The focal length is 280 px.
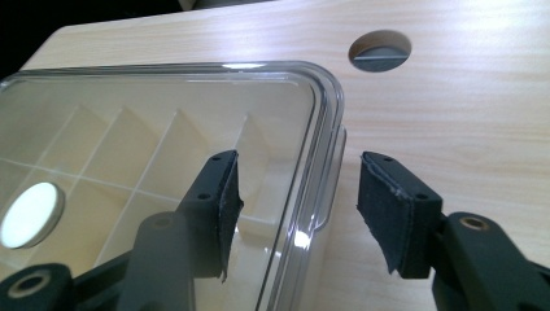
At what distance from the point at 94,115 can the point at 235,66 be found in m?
0.163

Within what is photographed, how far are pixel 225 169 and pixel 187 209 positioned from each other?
0.020 meters

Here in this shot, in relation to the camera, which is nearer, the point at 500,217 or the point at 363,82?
the point at 500,217

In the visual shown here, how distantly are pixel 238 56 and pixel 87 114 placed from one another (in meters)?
0.149

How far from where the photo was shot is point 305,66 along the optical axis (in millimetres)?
141

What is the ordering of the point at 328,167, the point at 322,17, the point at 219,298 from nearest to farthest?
the point at 328,167 → the point at 219,298 → the point at 322,17

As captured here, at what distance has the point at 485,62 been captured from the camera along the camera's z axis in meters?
0.197

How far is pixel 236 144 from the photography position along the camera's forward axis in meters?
0.172

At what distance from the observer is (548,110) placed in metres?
0.169

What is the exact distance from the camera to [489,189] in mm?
158

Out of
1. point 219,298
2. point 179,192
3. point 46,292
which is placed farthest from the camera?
point 179,192

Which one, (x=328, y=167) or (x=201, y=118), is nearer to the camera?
(x=328, y=167)

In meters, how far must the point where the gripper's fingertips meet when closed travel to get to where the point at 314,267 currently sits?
0.068

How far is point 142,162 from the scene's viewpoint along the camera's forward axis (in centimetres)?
23.3

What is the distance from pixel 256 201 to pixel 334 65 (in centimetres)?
13.3

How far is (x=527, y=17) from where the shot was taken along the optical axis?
20.3 centimetres

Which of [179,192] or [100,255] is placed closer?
[100,255]

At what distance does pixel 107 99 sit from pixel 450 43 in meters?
0.267

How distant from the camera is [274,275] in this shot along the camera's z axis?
9.5cm

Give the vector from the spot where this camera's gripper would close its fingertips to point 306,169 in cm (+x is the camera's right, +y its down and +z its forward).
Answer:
(0.4, -0.1, 0.0)

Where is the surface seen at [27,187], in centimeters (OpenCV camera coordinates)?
(-19.1, 2.5, 21.6)

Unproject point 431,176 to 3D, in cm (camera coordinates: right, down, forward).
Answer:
(9.6, 1.3, 17.2)

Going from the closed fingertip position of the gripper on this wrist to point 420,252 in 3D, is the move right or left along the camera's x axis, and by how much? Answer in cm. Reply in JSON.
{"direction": "right", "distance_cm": 3.1}

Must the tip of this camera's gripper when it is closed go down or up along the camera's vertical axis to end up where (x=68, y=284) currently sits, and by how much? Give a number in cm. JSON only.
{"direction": "down", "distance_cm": 1.8}

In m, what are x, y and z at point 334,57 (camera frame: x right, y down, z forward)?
(0.052, -0.085, 0.245)

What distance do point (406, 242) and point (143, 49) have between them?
381 millimetres

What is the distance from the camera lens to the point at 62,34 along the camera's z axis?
1.557 feet
